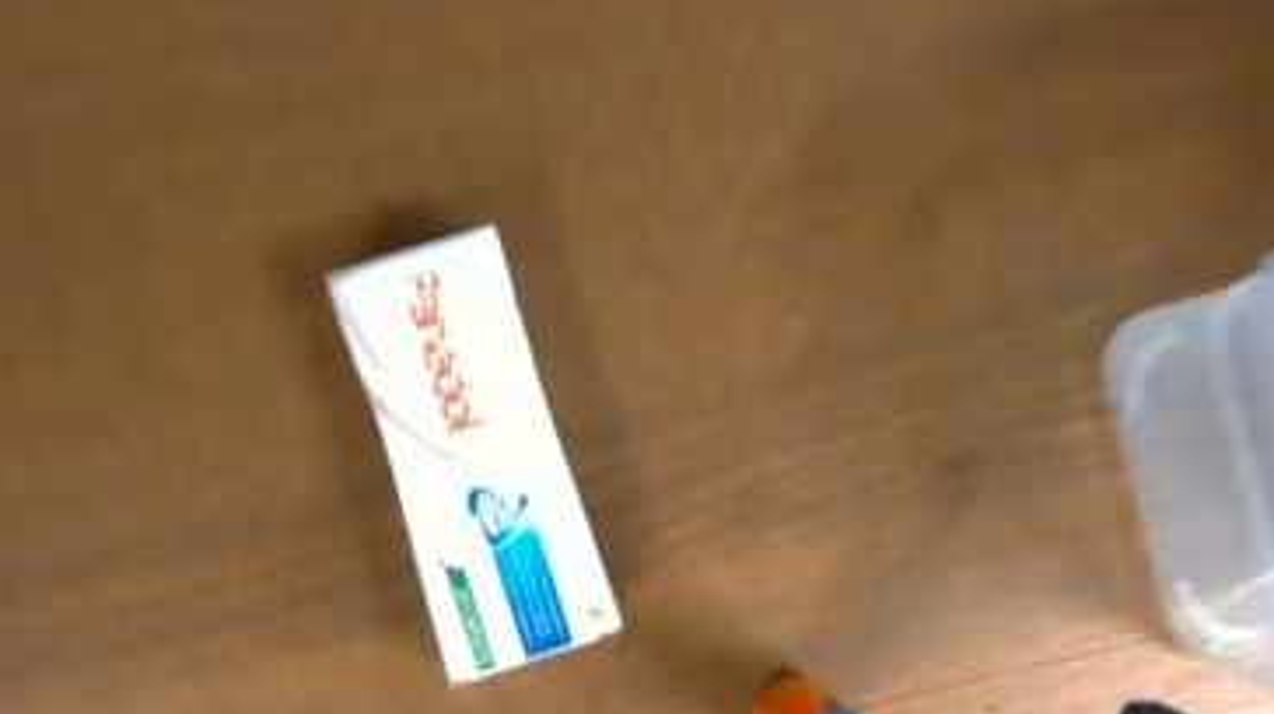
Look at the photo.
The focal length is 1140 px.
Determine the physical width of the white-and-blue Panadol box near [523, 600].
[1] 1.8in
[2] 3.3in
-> 1
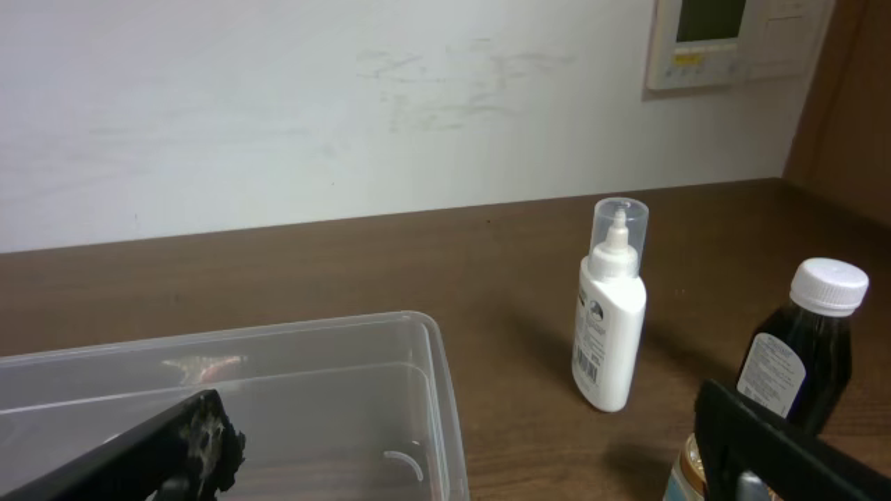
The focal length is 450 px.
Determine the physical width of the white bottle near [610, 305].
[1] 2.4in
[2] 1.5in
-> 2
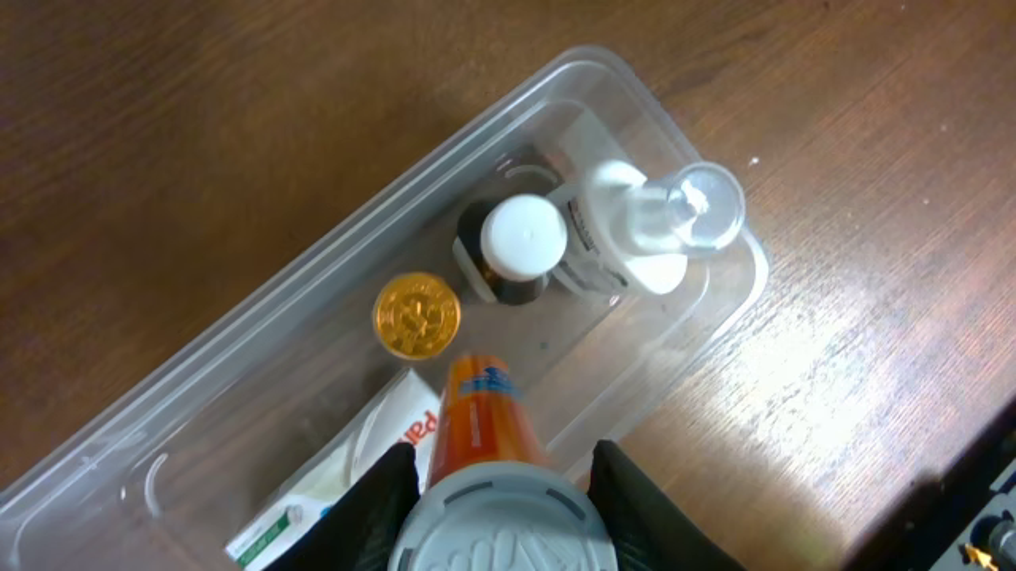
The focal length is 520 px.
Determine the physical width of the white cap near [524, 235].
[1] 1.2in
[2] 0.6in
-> 1
